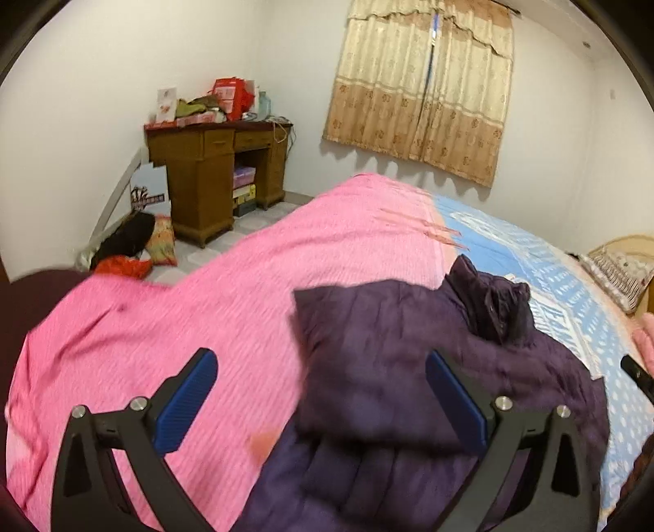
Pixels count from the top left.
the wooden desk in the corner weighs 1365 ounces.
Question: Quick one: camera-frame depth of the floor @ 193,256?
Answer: Approximately 137.5 cm.

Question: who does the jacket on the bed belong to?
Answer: i can't tell from the photo who owns the jacket.

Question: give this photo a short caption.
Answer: puffer jacket on a bed

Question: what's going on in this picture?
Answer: a dark purple padded jacket lies on a bed with a pink cover, with black gripper jaws in front and a wooden desk and curtained window behind.

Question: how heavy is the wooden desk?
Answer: 1365 ounces

